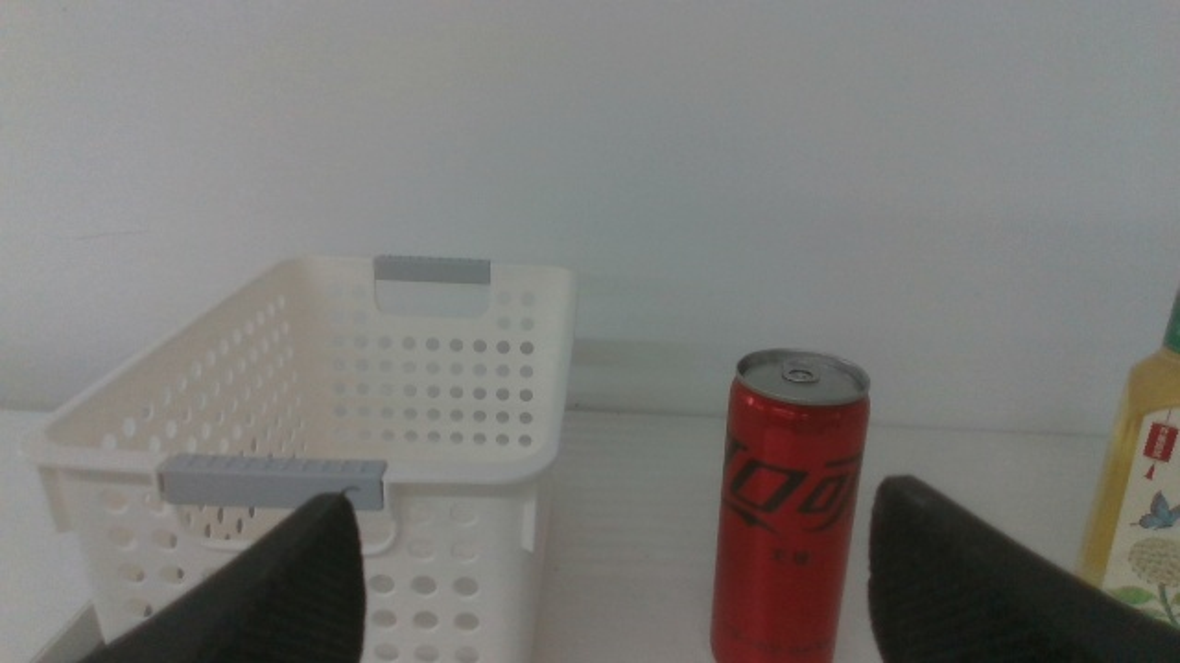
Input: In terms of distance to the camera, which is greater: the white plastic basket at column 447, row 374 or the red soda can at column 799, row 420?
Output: the white plastic basket
